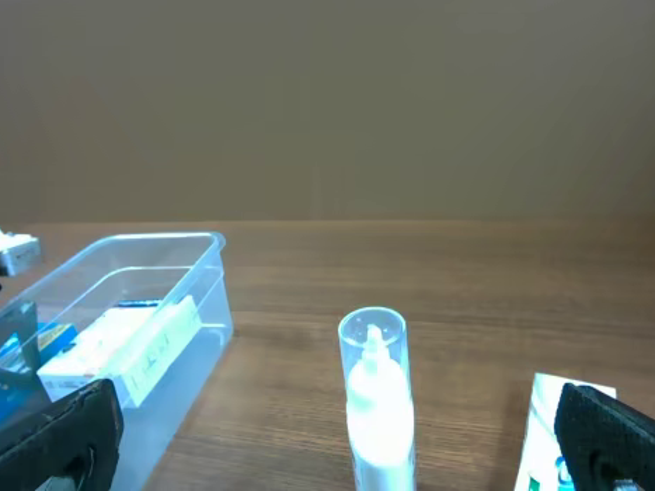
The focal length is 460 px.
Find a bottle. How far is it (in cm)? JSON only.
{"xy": [372, 327], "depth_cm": 19.4}
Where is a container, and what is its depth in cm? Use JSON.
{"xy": [156, 268], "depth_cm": 42.0}
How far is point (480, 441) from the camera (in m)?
0.293
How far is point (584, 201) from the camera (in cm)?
55.7
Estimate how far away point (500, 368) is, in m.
0.351
